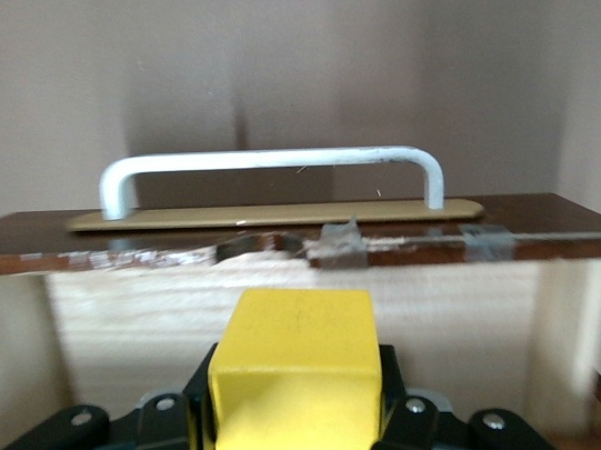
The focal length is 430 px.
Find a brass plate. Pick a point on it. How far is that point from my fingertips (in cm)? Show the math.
Where the fingertips would meet: pixel (305, 368), depth ≈ 16.4 cm
Brass plate: pixel (458, 209), depth ≈ 20.9 cm
Forward = object depth - fingertip depth = 20.9 - 16.4 = 4.5 cm
Right of the fingertips ≈ 7.1 cm
Down from the fingertips ≈ -6.1 cm
Straight-line distance = sqrt(forward^2 + right^2 + down^2) = sqrt(4.5^2 + 7.1^2 + (-6.1)^2) = 10.4 cm
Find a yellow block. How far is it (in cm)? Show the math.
Position in the image: (294, 371)
Edges: (209, 382), (380, 382)
Apparent size = 380 - 209 = 171 px
Actual size ≈ 4.9 cm
Distance = focal length * actual size / apparent size = 430 * 4.9 / 171 = 12.3 cm
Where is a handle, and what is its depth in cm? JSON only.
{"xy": [114, 187], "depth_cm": 20.8}
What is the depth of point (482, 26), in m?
0.326
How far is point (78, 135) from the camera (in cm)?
35.2
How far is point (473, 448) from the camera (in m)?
0.104
